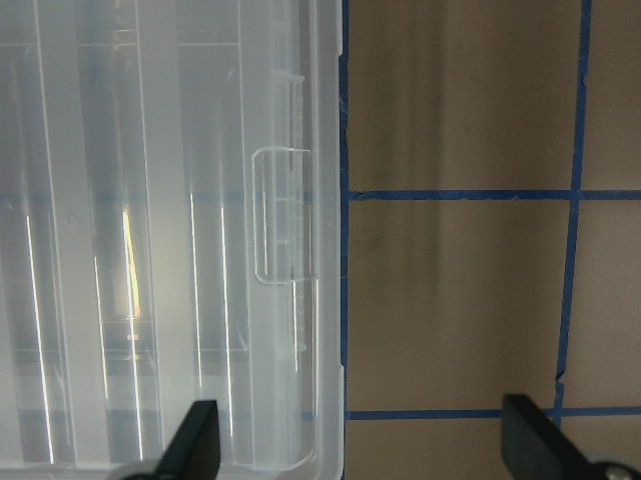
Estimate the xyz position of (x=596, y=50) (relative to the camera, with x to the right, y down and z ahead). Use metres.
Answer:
(0.270, -0.187, 0.456)

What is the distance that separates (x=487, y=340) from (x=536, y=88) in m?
0.263

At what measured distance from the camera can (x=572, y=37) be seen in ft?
1.490

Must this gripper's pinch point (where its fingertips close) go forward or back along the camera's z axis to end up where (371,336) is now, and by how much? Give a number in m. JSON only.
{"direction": "forward", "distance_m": 0.336}

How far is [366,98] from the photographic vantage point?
1.507 ft

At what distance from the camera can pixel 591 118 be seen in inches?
18.35

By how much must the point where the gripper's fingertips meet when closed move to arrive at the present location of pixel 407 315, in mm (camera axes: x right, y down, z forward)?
(78, 22, 333)

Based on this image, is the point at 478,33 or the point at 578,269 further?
the point at 578,269

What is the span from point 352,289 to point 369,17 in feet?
0.885

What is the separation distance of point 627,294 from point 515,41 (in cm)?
29.0

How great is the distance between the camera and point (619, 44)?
1.495 ft

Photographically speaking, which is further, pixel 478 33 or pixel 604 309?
pixel 604 309

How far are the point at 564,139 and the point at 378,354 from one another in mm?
292

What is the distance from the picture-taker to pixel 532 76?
0.459 meters

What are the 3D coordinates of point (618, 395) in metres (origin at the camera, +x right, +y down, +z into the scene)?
(0.326, 0.172, 0.511)

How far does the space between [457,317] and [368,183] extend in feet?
0.563

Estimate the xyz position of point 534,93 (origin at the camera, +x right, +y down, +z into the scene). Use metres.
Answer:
(0.210, -0.146, 0.461)

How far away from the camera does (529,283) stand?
490 mm

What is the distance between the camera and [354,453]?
51.7cm

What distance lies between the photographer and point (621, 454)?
1.714 ft

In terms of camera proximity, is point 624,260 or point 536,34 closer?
point 536,34

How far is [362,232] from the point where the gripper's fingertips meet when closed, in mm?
327

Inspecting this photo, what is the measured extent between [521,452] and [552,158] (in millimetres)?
409

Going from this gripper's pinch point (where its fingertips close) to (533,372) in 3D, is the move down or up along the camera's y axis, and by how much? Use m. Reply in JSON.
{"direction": "down", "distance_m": 0.086}

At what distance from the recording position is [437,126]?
0.465 meters
